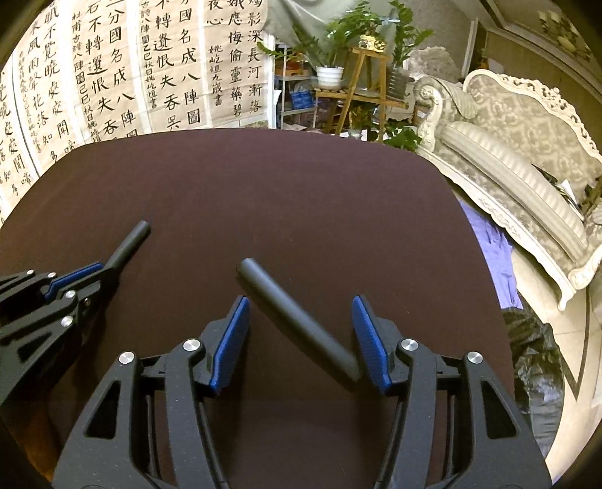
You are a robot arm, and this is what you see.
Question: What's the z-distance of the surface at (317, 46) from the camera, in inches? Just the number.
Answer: 36.2

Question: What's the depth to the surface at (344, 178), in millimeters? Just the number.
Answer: 223

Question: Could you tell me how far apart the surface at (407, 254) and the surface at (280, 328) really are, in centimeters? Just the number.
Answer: 10.8

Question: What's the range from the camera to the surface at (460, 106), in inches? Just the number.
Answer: 44.1

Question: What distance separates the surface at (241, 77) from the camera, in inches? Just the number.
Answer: 33.5

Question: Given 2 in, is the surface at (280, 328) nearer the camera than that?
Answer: no

